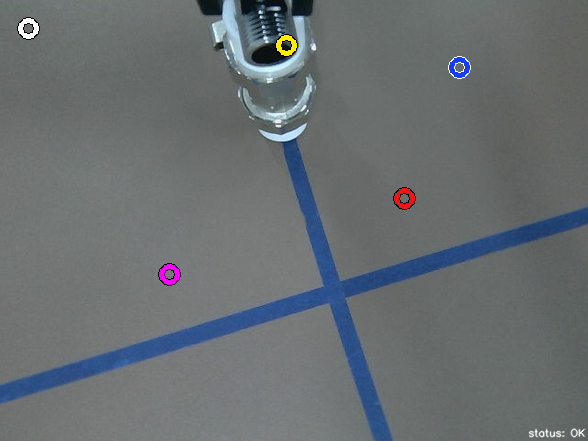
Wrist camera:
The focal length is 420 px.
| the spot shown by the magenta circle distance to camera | 24 centimetres |
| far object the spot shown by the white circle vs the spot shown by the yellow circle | the spot shown by the white circle |
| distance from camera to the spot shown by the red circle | 26 centimetres |
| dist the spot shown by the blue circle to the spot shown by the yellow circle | 15 centimetres |
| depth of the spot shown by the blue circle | 27 centimetres |
